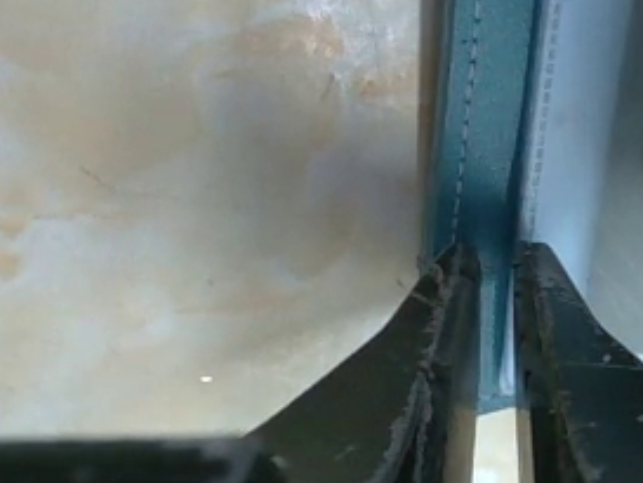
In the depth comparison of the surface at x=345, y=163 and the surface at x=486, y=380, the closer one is the surface at x=345, y=163.
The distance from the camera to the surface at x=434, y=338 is 4 inches.
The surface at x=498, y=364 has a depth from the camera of 6 inches.
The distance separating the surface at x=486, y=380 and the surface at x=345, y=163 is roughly 2 inches.
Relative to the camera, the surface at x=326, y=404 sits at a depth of 4 inches.
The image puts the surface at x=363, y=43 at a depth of 5 inches.
